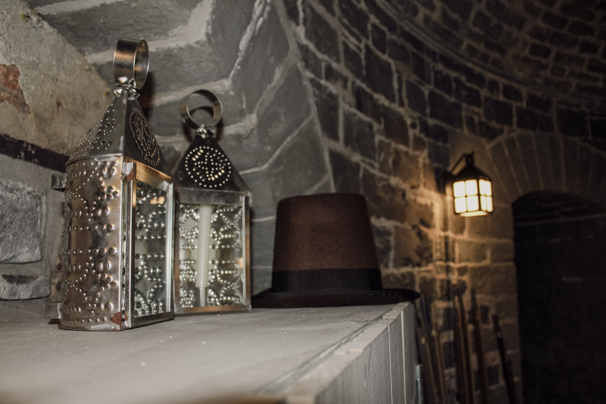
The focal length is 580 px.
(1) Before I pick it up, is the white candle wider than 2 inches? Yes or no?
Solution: no
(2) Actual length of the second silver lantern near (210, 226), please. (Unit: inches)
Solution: approximately 14.6 inches
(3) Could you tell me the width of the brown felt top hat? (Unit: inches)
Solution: approximately 10.7 inches
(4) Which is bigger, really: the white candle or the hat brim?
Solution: the hat brim
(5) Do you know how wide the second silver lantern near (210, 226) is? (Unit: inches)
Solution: approximately 4.8 inches
